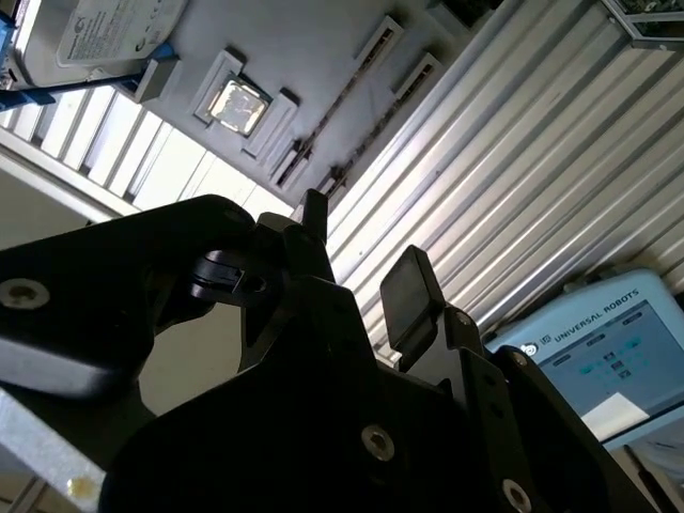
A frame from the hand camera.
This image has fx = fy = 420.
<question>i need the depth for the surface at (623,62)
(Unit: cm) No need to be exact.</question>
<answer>Somewhere near 31 centimeters.</answer>
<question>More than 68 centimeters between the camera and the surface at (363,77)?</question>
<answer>no</answer>
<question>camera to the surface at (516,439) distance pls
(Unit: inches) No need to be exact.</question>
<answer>Approximately 3 inches.</answer>
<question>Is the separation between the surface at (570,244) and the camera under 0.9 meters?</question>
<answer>yes</answer>
